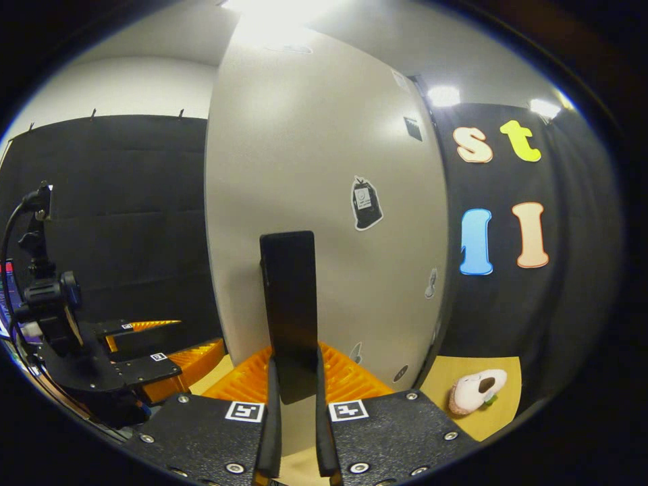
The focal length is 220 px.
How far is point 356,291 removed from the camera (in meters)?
0.18

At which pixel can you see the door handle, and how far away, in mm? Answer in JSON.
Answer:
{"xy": [288, 304], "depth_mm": 110}

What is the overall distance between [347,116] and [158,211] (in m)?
0.87

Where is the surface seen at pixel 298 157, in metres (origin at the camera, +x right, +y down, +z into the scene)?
(-0.016, -0.068, 0.140)

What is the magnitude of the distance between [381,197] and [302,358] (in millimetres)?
168

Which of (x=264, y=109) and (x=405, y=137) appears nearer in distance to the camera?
(x=264, y=109)

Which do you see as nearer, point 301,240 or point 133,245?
point 301,240

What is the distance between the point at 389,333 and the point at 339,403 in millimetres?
196

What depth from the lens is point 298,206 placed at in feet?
0.47

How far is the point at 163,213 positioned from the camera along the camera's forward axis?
0.70m

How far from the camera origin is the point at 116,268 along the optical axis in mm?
574

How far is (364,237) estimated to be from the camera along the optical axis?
0.609 ft

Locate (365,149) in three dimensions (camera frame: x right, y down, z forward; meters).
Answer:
(0.041, -0.098, 0.183)

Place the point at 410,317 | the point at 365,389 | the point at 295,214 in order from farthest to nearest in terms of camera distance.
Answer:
the point at 410,317 > the point at 295,214 > the point at 365,389

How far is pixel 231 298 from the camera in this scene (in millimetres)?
112

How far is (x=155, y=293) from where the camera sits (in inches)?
26.13

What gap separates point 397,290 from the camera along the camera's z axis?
232 mm

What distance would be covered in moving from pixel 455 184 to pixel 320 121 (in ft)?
0.90
